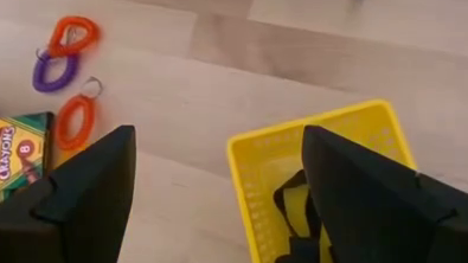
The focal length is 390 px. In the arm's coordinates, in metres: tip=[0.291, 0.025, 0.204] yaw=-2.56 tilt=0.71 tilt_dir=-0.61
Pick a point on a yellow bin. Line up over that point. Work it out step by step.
Yellow bin: pixel (267, 187)
Where the gripper would land: (284, 173)
Offset right in the picture ≈ -0.013 m
Offset up in the picture ≈ -0.011 m
Picture right, in the arm's axes = (cos(yaw), sin(yaw)) = (cos(-2.56), sin(-2.56)) = (-0.836, -0.549)
Picture up, in the arm's axes = (-sin(yaw), cos(yaw)) = (0.549, -0.836)
Move = offset right × picture right + offset up × picture up = -0.013 × (-0.836, -0.549) + (-0.011) × (0.549, -0.836) = (0.005, 0.016) m
Goal = tip + move = (0.291, 0.025) + (0.005, 0.016) = (0.296, 0.041) m
Distance to move = √(0.005² + 0.016²) = 0.017 m
Lined up to begin with (within 0.02 m)? 0.017 < 0.02, so yes
